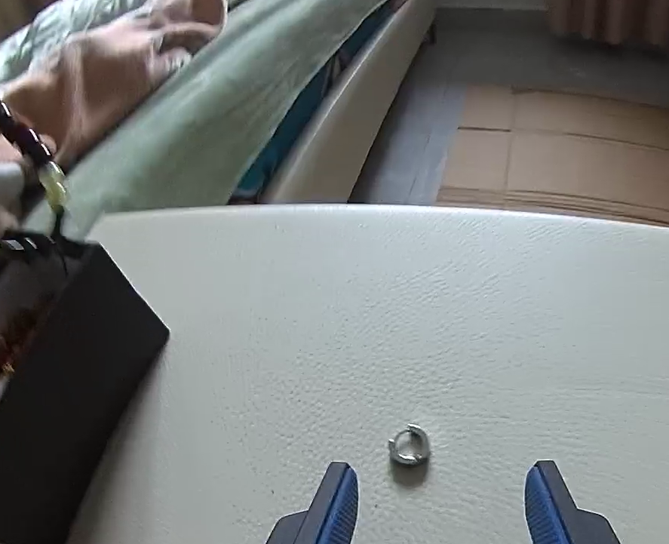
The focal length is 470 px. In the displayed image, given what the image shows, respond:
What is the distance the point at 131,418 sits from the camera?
179mm

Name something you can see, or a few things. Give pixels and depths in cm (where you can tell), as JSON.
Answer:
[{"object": "black box", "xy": [47, 397], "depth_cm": 14.5}, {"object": "ring", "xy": [409, 444]}]

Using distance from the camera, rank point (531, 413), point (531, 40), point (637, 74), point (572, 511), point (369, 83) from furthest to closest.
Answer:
point (531, 40), point (637, 74), point (369, 83), point (531, 413), point (572, 511)

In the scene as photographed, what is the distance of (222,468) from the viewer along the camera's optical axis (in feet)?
0.503

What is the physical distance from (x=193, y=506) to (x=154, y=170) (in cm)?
28.0

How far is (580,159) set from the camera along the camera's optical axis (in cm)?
87.0

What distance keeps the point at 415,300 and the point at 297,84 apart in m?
0.474

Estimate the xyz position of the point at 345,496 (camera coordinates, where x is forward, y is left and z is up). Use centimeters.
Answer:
(9.5, -0.1, -4.9)

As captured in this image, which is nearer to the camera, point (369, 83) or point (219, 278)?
point (219, 278)

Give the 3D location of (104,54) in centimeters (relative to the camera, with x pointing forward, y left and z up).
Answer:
(40.4, 24.7, 23.1)

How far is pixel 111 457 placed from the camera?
0.555 ft

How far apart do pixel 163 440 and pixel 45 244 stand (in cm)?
11.0

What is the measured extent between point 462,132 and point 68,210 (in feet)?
2.926

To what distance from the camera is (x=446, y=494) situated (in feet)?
0.415

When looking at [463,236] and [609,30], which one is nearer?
[463,236]

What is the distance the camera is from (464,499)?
124mm

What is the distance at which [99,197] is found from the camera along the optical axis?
0.322m

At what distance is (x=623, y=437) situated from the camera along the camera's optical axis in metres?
0.119
